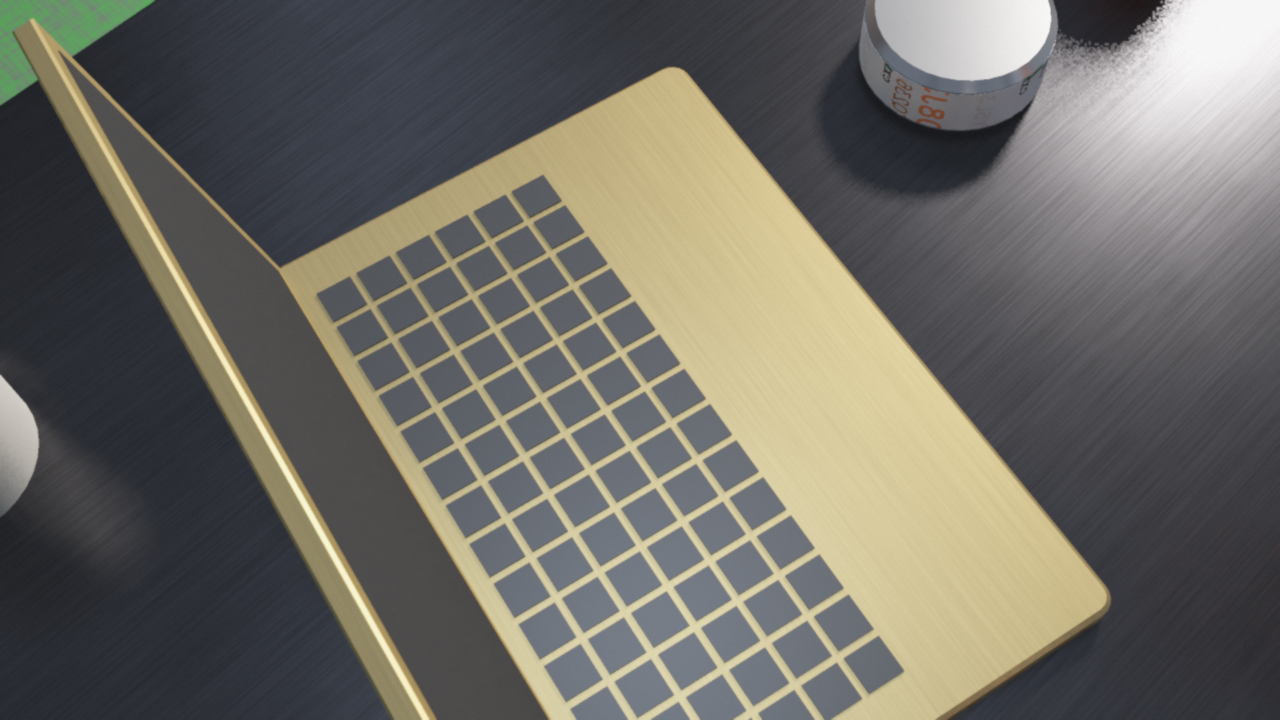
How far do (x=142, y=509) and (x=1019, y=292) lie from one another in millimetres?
373

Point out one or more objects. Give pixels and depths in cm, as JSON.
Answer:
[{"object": "laptop", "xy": [602, 433], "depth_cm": 60.6}]

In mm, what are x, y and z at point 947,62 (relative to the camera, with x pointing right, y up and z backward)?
(133, 129, -660)

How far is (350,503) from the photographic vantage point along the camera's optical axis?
0.453 m

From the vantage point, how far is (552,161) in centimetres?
67.0

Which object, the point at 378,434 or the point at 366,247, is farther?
the point at 366,247

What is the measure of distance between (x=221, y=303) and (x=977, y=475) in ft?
0.974

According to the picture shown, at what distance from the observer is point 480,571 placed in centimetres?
58.2

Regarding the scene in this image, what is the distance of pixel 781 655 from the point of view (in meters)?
0.562

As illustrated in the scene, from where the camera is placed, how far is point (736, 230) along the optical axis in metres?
0.650

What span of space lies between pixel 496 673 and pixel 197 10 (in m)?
0.392

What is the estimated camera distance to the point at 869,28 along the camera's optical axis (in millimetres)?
674

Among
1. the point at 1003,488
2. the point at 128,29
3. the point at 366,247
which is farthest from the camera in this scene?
the point at 128,29

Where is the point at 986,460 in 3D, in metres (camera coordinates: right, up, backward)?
(0.136, -0.039, -0.597)

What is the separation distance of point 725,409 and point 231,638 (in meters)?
0.212

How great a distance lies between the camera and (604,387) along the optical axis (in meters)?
0.616

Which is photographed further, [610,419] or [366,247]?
[366,247]

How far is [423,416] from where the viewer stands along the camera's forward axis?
61.3cm
